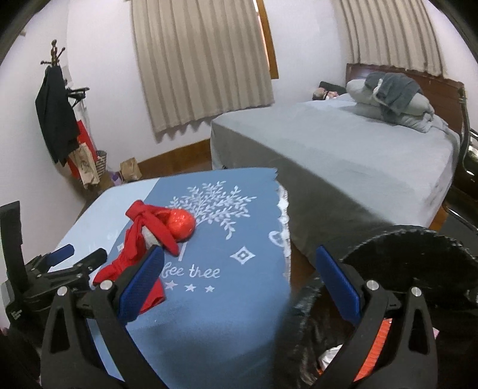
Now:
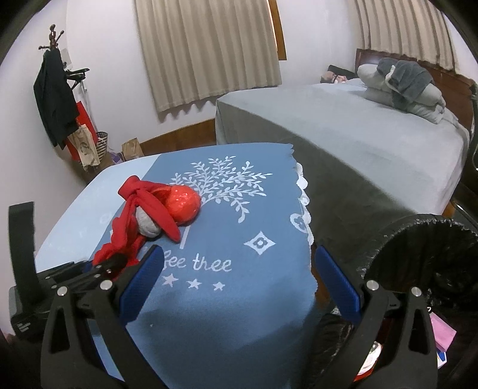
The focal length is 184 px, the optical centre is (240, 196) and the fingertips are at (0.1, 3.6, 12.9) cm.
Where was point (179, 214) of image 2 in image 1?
[178, 232]
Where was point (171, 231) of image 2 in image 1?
[171, 247]
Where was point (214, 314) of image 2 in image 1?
[205, 310]
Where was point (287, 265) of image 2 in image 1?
[265, 273]
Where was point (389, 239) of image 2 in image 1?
[354, 250]
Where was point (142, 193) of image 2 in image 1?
[147, 215]
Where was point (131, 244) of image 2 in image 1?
[139, 258]
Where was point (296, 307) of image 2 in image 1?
[274, 307]
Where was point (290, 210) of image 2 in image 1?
[270, 228]
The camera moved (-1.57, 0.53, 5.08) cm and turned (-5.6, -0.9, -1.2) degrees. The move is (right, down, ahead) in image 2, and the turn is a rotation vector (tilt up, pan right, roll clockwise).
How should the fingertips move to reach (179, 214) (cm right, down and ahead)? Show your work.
In image 1: (178, 232)
Lens distortion: small
With the camera's turn undone = (178, 232) rotated by (5.6, 0.9, 1.2) degrees = (181, 212)
Shift in x = 181 - 179 = 2 px, too small to triangulate
Depth ≈ 22.0 cm
Right of the camera ≈ -7.6 cm
Down from the camera ≈ 2.2 cm
Offset = (right, down, depth) - fingertips = (-7.6, 2.2, 22.0) - (0.1, 3.6, 12.9) = (-7.7, -1.4, 9.1) cm
Between the fingers? no
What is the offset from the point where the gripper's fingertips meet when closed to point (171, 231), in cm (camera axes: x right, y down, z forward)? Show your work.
In image 1: (171, 247)
Lens distortion: small
With the camera's turn undone = (171, 247) rotated by (5.6, 0.9, 1.2) degrees = (175, 226)
Shift in y = 226 - 231 = -5 px, too small to triangulate
Depth ≈ 20.9 cm
Right of the camera ≈ -8.4 cm
Down from the camera ≈ 4.3 cm
Offset = (right, down, depth) - fingertips = (-8.4, 4.3, 20.9) - (0.1, 3.6, 12.9) = (-8.5, 0.7, 8.0) cm
Between the fingers? no
